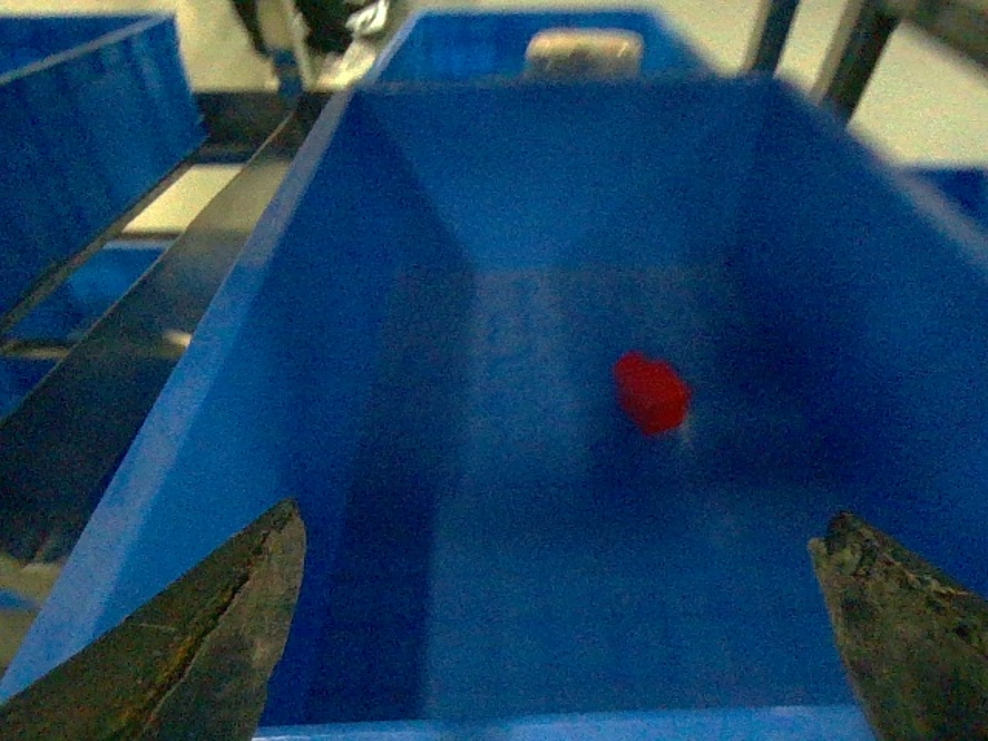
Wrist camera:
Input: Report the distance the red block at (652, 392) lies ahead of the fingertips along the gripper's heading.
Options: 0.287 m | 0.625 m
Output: 0.287 m
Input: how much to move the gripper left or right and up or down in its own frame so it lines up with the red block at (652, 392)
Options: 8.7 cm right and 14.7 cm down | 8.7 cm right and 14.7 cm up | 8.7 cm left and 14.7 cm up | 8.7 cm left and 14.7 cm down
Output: 8.7 cm right and 14.7 cm down
